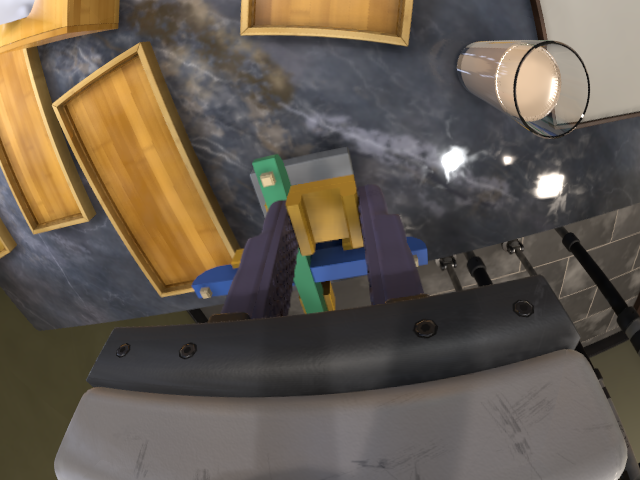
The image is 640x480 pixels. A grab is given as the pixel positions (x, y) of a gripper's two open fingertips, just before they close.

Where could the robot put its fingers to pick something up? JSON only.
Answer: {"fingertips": [[503, 122], [520, 30]]}

